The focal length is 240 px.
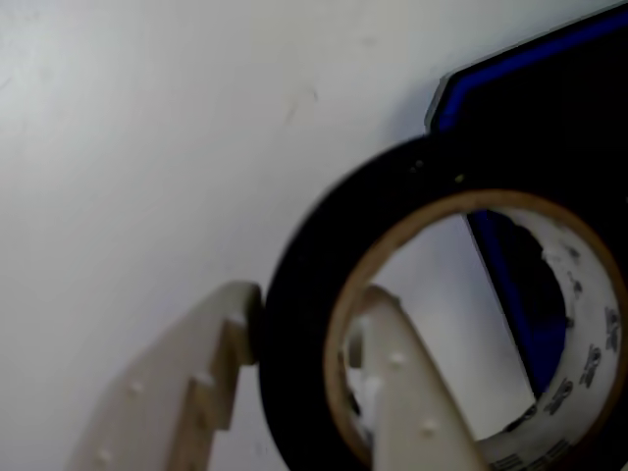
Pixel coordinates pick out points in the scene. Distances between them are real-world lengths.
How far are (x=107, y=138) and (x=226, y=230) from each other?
8.4 cm

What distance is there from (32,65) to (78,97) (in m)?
0.030

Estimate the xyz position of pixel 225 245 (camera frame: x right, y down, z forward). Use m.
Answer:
(-0.052, 0.007, 0.152)

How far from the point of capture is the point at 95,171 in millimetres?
142

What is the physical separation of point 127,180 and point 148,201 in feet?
0.056

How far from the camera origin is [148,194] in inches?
5.71

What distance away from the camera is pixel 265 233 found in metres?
0.151

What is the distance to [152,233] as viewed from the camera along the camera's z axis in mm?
151

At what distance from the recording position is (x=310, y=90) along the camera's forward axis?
13.2cm

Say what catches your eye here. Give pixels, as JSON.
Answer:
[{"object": "blue box", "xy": [510, 66]}, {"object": "black tape roll", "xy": [393, 181]}]

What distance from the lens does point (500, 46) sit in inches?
4.97

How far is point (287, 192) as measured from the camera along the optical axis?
0.145 m

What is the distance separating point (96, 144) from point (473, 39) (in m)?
0.216

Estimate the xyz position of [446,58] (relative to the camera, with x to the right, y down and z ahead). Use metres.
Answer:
(0.075, -0.095, 0.128)

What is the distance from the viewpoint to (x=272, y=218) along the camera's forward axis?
0.487 feet
